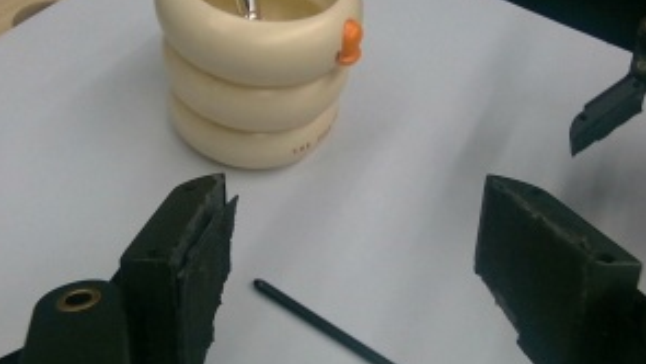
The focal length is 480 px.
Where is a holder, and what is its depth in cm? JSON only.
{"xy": [259, 47], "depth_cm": 20.5}
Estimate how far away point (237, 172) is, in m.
0.274
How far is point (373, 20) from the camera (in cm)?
37.8
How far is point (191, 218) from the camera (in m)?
0.080
